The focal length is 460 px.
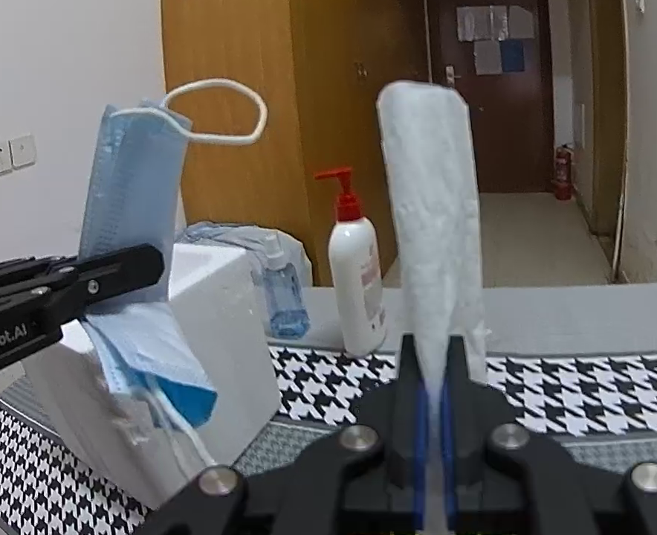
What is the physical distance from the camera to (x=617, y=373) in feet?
1.217

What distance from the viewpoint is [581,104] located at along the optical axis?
2766 millimetres

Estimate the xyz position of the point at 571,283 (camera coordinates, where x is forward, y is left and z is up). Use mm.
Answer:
(2065, -1212, -99)

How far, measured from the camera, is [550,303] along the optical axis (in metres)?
0.519

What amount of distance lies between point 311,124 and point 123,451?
1.469 m

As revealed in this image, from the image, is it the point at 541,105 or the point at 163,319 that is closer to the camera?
the point at 163,319

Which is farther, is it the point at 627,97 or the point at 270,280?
the point at 627,97

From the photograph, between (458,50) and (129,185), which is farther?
(458,50)

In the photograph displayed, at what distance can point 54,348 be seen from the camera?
273 mm

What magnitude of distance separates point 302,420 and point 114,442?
183 mm

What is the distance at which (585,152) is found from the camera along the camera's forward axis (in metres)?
2.720

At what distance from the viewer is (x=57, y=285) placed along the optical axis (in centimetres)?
15.2

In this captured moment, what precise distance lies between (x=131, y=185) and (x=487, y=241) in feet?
9.166

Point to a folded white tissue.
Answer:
(431, 207)

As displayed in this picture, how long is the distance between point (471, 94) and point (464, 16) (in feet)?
2.278

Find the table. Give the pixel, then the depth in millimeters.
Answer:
(579, 393), 363 millimeters

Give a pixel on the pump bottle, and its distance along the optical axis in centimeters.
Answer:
(356, 274), 46.1 centimeters

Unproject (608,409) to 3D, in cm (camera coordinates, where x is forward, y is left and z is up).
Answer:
(33.3, -23.8, -13.2)

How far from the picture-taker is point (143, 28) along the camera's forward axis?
1476mm

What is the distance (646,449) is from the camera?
10.87 inches
